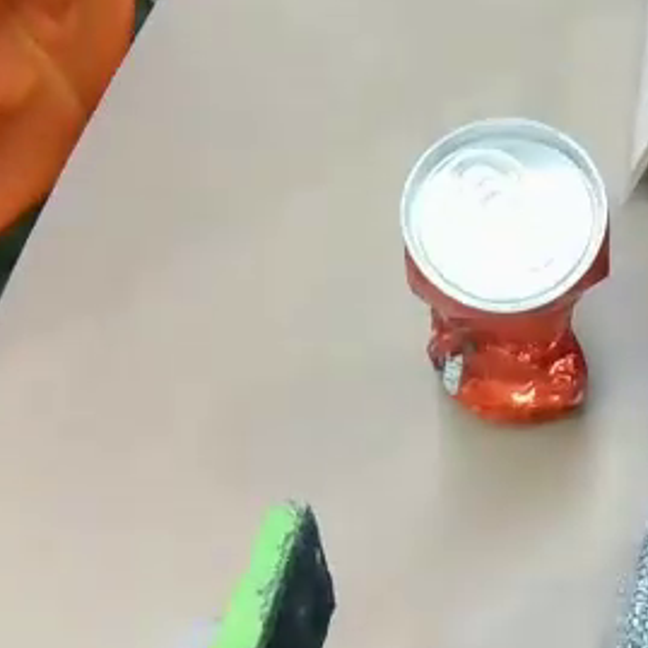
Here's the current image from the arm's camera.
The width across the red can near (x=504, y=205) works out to 5 cm.
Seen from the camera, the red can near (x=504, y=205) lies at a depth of 22 cm.
